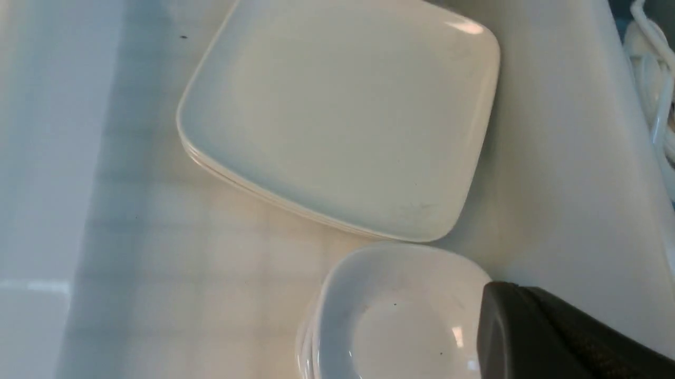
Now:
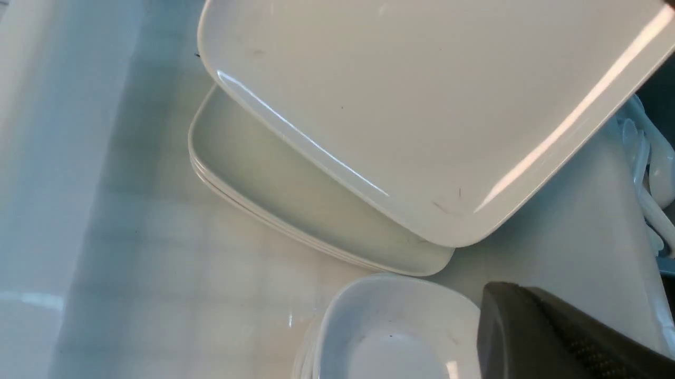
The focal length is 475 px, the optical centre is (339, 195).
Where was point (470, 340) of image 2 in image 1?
[476, 304]
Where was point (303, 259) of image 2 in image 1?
[305, 233]
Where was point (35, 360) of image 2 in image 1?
[46, 349]
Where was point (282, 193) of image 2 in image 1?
[277, 168]
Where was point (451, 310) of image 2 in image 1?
[454, 275]
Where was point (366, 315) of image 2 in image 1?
[367, 285]
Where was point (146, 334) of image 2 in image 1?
[152, 317]
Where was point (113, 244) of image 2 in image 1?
[114, 231]
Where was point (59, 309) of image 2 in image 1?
[66, 294]
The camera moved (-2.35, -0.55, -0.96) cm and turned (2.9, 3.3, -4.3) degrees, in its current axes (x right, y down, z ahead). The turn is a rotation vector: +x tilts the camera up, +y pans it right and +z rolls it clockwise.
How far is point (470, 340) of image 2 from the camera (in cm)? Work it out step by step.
In image 1: (476, 304)
Lens distortion: small
Without the rotation = (476, 304) rotated by (-2.9, -3.3, 4.3) degrees = (439, 337)
Parallax in x = 439 - 470 = -31 px
Pixels from centre = 439 - 339 = 100 px
Depth = (focal length * move right - pixels from centre * move ahead) / parallax = (475 * (-2.35) - 100 * (-0.96)) / (-31) = (-1116.25 - (-96)) / (-31) = -1020.25 / (-31) = 32.9 cm
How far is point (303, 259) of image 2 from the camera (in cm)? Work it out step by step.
In image 1: (305, 233)
Lens distortion: small
Without the rotation = (305, 233) rotated by (-2.9, -3.3, 4.3) degrees = (273, 254)
Parallax in x = 273 - 303 = -30 px
Pixels from centre = 273 - 339 = -66 px
Depth = (focal length * move right - pixels from centre * move ahead) / parallax = (475 * (-2.35) - (-66) * (-0.96)) / (-30) = (-1116.25 - 63.36) / (-30) = -1179.61 / (-30) = 39.3 cm
